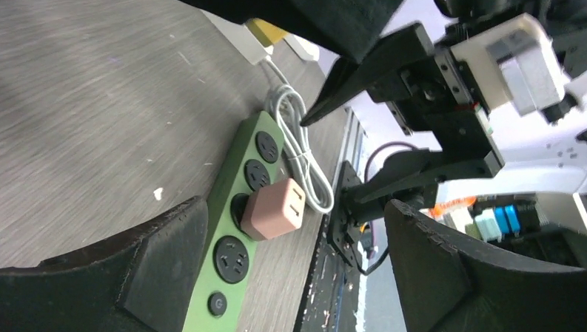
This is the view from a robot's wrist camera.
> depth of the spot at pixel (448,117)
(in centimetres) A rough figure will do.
25
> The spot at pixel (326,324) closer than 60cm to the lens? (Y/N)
Y
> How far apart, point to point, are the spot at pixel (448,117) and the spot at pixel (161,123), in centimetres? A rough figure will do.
24
